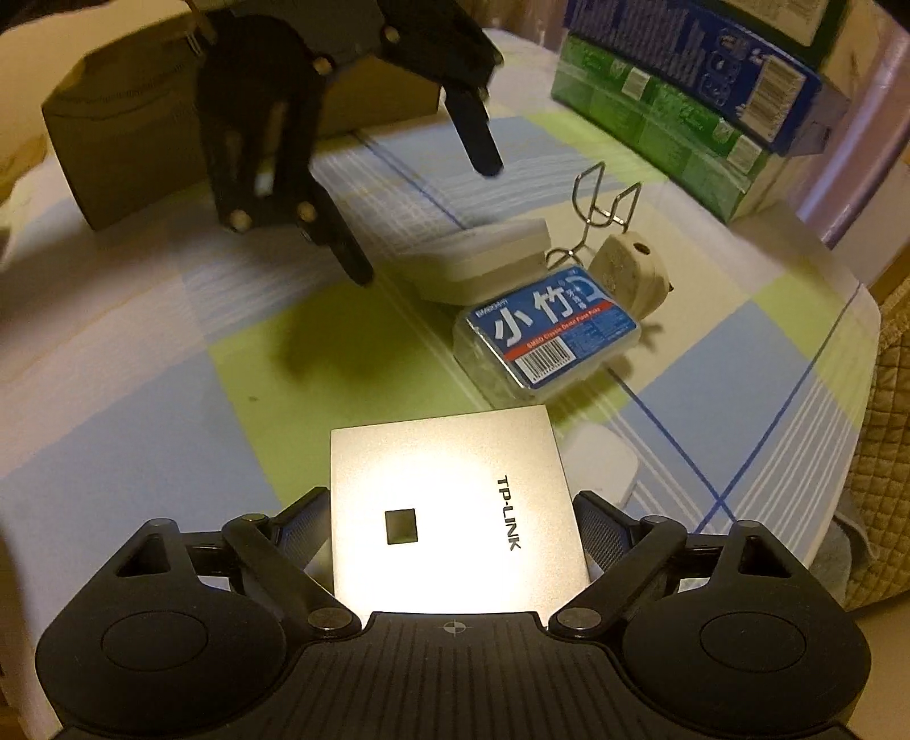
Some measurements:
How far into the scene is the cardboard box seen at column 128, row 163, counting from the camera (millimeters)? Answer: 212
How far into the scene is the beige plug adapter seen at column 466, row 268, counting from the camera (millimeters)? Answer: 175
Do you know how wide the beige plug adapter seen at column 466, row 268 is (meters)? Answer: 0.033
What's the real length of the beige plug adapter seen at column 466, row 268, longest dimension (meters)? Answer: 0.068
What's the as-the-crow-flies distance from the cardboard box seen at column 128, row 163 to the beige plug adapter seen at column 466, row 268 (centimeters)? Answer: 27.5
